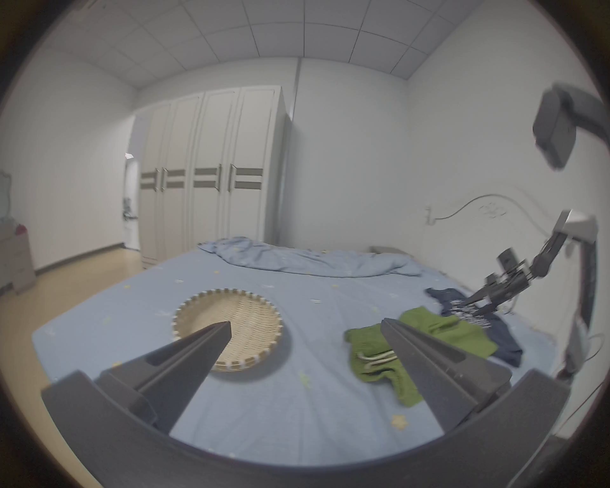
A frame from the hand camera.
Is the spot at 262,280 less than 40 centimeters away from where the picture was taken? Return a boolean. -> False
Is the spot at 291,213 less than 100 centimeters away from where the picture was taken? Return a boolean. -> False
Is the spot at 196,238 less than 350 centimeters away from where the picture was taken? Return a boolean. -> True
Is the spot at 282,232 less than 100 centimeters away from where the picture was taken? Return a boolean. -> False
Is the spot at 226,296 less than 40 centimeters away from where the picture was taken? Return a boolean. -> False
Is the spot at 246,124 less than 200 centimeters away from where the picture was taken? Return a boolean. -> True
